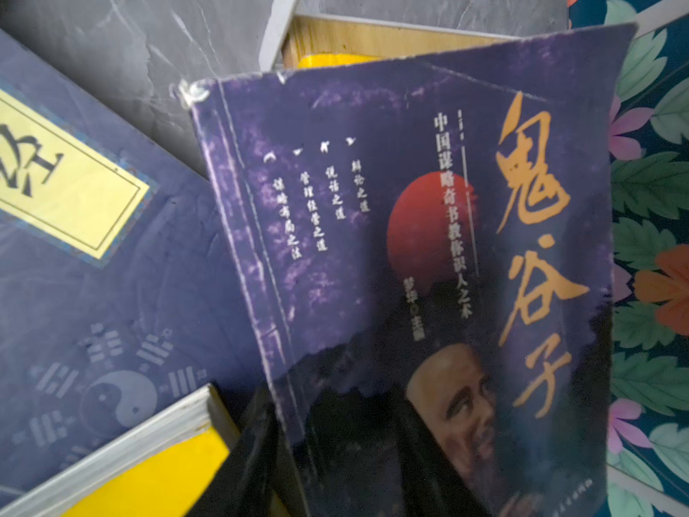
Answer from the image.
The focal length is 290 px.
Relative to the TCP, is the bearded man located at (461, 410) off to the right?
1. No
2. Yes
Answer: 2.
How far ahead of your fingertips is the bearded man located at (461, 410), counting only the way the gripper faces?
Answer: 8 mm.
